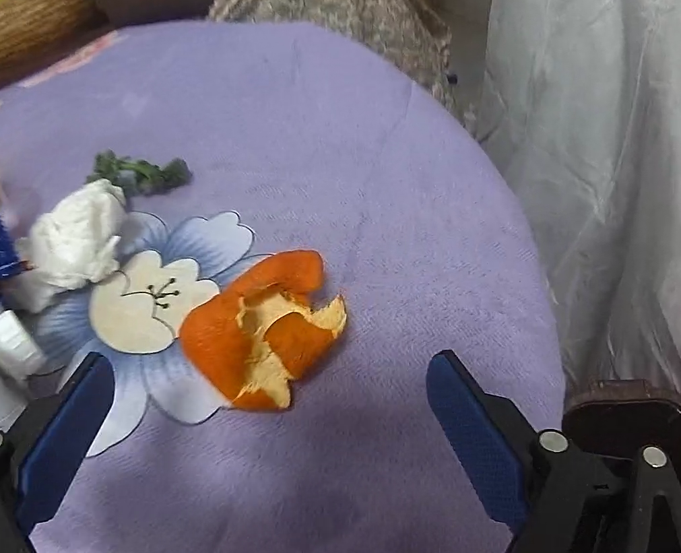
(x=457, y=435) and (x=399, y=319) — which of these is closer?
(x=457, y=435)

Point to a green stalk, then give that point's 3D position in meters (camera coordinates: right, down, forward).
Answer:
(141, 173), at (-0.114, -0.059, 0.215)

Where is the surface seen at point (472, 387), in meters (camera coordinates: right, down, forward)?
(0.033, 0.027, 0.096)

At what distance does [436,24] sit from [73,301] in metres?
0.893

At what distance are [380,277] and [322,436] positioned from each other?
76 mm

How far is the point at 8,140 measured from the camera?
0.274 metres

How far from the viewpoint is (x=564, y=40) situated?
1.331 feet

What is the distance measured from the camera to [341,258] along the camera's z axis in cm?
19.3

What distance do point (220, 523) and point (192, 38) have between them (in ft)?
1.372

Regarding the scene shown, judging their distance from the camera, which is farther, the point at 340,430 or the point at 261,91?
the point at 261,91

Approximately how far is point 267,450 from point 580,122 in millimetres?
510

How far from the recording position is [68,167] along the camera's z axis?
24.9 centimetres

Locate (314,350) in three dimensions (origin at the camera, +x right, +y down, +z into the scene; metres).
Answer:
(-0.008, 0.025, 0.139)

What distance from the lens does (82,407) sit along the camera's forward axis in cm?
8.3

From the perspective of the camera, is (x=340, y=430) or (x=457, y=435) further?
(x=340, y=430)

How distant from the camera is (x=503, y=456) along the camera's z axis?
7.6 centimetres

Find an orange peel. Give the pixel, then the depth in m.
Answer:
(261, 323), 0.144 m

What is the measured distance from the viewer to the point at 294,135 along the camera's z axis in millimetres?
258

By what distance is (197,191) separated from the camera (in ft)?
0.746

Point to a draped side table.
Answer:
(659,142)
